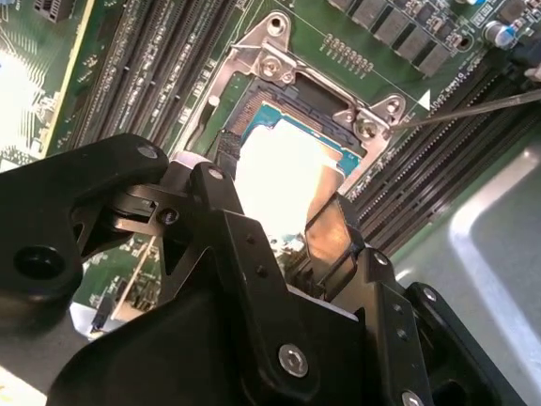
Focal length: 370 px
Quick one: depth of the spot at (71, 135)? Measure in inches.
5.7in or so.
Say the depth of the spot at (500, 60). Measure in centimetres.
13.5cm, roughly.
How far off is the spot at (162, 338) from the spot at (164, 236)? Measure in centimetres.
roughly 4.5cm
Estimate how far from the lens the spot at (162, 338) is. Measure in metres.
I'd say 0.063m.
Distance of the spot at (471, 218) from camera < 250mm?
yes
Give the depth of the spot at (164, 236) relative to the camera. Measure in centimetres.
Roughly 10.4cm.
